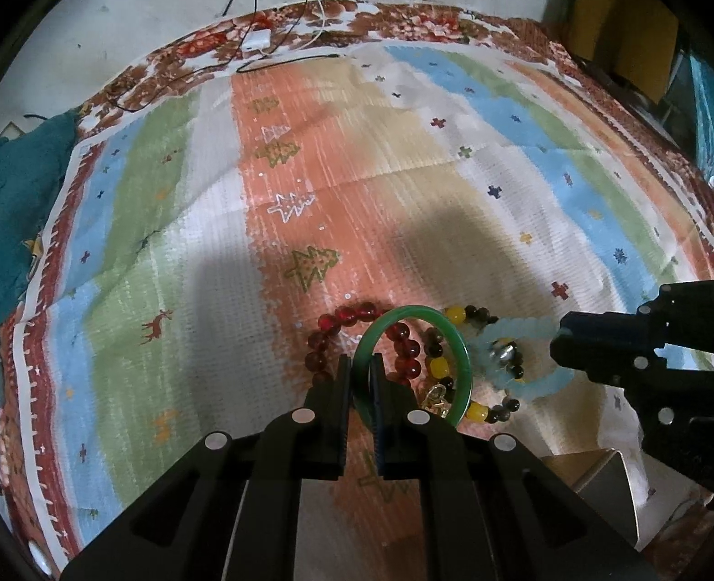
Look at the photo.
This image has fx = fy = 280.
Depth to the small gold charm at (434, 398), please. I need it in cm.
The small gold charm at (434, 398) sits about 16.4 cm away.
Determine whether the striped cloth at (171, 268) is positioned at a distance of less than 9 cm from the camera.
no
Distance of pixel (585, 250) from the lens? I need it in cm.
That's 20.9 cm.
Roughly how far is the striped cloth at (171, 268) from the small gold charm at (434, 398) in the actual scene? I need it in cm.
Roughly 22.9 cm in a straight line.
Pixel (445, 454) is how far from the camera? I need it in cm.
About 6.0 cm from the camera.
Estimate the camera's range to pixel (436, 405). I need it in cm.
16.2 cm or so.
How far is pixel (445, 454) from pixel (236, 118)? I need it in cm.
40.1 cm or so.
